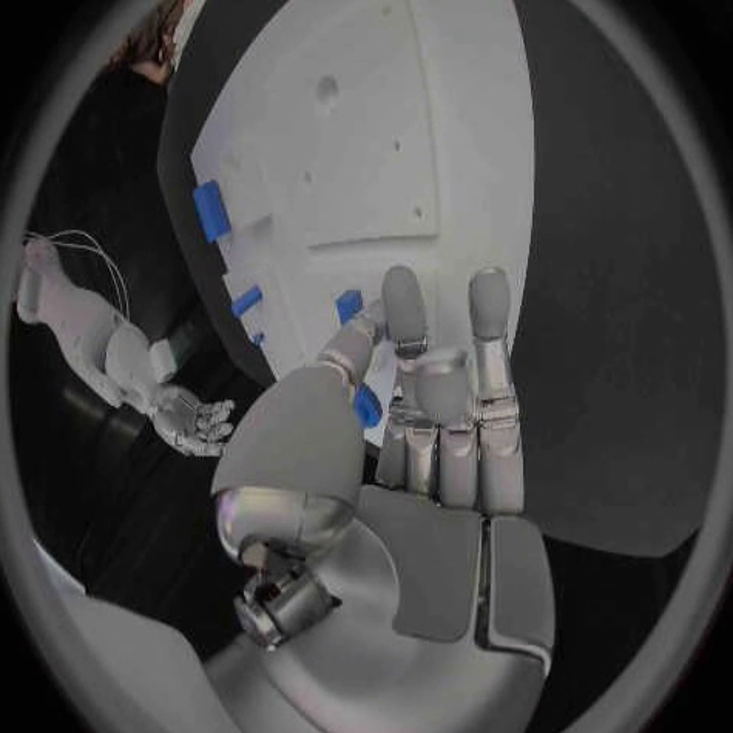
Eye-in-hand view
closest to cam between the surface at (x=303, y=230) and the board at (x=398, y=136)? board at (x=398, y=136)
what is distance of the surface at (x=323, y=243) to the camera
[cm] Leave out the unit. 14.6
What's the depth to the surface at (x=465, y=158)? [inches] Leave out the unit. 3.0
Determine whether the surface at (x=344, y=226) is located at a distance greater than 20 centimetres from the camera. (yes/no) no
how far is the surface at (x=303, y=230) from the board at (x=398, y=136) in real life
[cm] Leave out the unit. 9.7
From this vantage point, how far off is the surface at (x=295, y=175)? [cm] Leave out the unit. 12.6
